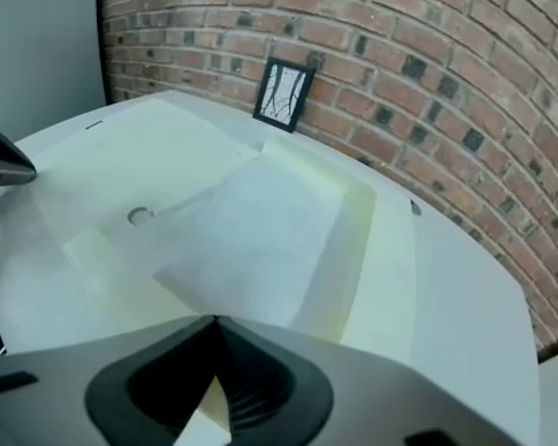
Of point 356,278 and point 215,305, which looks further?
point 356,278

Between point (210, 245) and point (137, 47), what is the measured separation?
79.7 cm

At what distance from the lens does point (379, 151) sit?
45.5 cm

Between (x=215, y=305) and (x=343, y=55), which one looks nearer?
(x=215, y=305)

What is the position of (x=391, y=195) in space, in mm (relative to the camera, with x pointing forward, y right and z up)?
(412, 232, 54)

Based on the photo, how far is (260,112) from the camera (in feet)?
1.544

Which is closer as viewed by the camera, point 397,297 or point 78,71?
point 397,297

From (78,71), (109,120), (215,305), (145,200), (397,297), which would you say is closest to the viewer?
(215,305)

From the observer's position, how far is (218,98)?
510 millimetres

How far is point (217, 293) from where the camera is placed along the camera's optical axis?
16.8 centimetres

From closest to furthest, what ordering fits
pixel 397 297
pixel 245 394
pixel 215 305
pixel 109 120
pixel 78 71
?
1. pixel 245 394
2. pixel 215 305
3. pixel 397 297
4. pixel 109 120
5. pixel 78 71

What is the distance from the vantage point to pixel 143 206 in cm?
20.2

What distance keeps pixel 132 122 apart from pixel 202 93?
26.9 centimetres

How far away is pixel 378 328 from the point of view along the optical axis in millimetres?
204

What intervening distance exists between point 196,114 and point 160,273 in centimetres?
41.5

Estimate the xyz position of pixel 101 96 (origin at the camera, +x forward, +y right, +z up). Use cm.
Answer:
(54.3, -69.4, 54.3)

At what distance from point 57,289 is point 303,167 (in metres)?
0.356

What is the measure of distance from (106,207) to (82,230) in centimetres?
4.2

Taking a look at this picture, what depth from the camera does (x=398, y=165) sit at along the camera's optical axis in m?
0.455

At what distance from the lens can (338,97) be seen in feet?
1.371

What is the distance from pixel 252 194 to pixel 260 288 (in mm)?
131

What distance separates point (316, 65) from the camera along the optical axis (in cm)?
38.9

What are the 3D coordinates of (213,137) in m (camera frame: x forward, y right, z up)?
(0.353, -0.119, 0.164)
